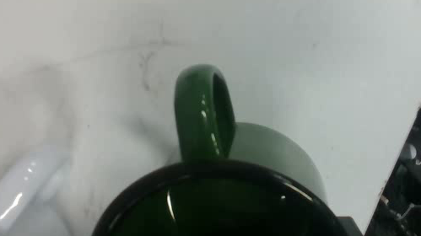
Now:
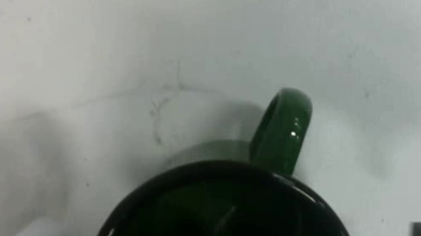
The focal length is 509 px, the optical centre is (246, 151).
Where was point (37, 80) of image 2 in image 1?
[46, 39]
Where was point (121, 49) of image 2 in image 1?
[114, 12]
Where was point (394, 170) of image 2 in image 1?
[339, 107]
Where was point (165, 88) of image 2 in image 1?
[151, 44]
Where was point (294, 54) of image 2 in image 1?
[255, 13]
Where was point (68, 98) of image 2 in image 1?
[72, 53]
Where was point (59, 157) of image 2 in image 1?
[64, 103]
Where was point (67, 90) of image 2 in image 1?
[71, 47]
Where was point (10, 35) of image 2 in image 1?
[24, 3]
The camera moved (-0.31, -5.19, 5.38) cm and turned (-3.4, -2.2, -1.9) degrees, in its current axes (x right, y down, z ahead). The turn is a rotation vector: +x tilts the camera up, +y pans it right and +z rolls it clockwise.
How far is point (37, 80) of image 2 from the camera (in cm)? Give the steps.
Match in image 1: (46, 39)
Lens distortion: small
With the camera's turn undone = (46, 39) rotated by (3.4, 2.2, 1.9) degrees = (70, 2)
Parallax in y = 2 - 80 = -78 px
Pixels from centre = 2 - 151 = -149 px
Depth = (focal length * move down - pixels from centre * move ahead) / parallax = (509 * (-5.19) - (-149) * 5.38) / (-78) = (-2641.71 - (-801.62)) / (-78) = -1840.09 / (-78) = 23.6 cm
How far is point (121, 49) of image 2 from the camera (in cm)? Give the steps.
Match in image 1: (114, 12)
Lens distortion: small
With the camera's turn undone = (114, 12) rotated by (3.4, 2.2, 1.9) degrees = (138, -24)
Parallax in y = -24 - 49 = -73 px
Pixels from centre = -24 - 151 = -175 px
Depth = (focal length * move down - pixels from centre * move ahead) / parallax = (509 * (-5.19) - (-175) * 5.38) / (-73) = (-2641.71 - (-941.5)) / (-73) = -1700.21 / (-73) = 23.3 cm
